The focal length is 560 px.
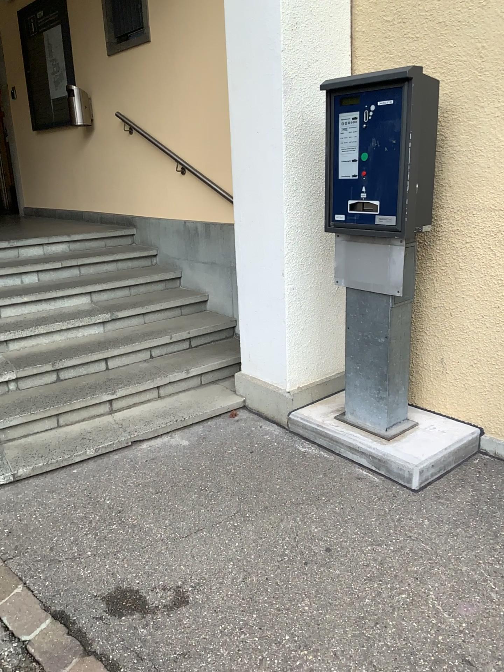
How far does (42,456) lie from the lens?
2.78m

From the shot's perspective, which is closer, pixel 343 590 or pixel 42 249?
pixel 343 590

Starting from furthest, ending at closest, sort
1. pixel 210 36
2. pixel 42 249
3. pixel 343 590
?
pixel 42 249
pixel 210 36
pixel 343 590

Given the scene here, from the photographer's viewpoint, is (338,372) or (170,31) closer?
(338,372)

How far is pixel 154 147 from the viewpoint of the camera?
4.40 m

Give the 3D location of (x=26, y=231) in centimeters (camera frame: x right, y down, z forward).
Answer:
(-190, -83, 472)

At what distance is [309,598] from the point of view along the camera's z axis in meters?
1.93

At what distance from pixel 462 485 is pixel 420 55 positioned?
2.00 meters

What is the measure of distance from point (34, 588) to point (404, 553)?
138cm

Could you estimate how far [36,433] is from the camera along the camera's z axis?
9.57 feet

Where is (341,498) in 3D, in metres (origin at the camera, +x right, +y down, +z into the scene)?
(0.40, 0.76, 2.48)

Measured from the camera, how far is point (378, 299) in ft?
8.58

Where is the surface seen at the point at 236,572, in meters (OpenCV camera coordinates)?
(-0.05, 0.90, 2.07)

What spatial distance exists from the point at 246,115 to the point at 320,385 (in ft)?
4.93

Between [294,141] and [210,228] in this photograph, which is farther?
[210,228]

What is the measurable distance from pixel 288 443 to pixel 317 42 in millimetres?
2008

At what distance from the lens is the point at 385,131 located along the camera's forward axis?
7.71 feet

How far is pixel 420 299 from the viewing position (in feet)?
9.54

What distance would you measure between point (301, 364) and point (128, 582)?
58.2 inches

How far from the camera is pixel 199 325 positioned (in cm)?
397

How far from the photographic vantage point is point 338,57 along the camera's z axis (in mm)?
2703

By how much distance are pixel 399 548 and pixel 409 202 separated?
57.0 inches

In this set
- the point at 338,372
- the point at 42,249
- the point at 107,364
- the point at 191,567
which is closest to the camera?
the point at 191,567
